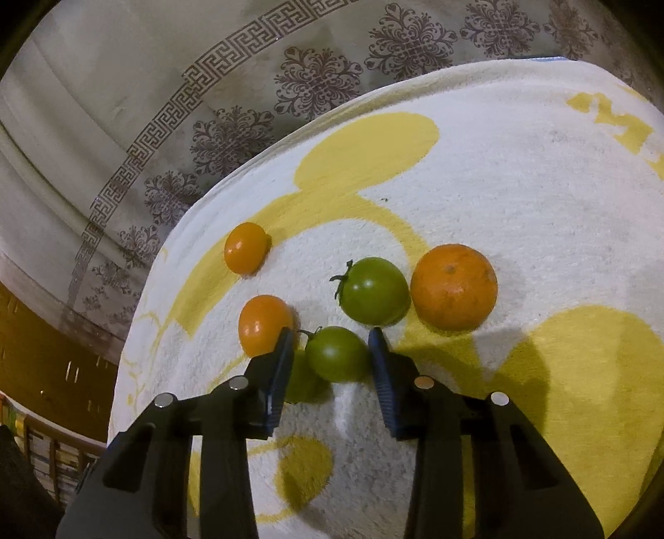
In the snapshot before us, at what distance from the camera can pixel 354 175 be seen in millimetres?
201

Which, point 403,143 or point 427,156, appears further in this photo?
point 403,143

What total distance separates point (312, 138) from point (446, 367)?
0.291m

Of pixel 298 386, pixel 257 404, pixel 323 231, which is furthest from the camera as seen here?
pixel 323 231

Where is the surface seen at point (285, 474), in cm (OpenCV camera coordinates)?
(-2.4, 11.4, 10.9)

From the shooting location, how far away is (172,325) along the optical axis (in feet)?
0.764

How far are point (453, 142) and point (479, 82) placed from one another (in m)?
0.112

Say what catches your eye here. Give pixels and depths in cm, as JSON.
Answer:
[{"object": "big orange", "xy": [454, 285], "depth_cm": 9.1}, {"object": "larger green tomato", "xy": [373, 290], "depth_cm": 11.2}, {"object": "small green tomato", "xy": [338, 354], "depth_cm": 11.1}]

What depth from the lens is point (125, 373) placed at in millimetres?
264

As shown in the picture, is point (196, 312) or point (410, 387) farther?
point (196, 312)

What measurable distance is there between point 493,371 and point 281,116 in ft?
1.306

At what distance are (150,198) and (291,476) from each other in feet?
1.810

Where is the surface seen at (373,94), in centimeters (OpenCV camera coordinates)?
(5.1, -20.4, 23.9)

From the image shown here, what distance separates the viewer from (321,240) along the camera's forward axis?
181 millimetres

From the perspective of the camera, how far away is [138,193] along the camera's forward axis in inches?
15.71

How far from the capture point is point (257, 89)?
28.9 cm

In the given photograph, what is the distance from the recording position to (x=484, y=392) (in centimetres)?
8.7

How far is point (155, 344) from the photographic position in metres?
0.242
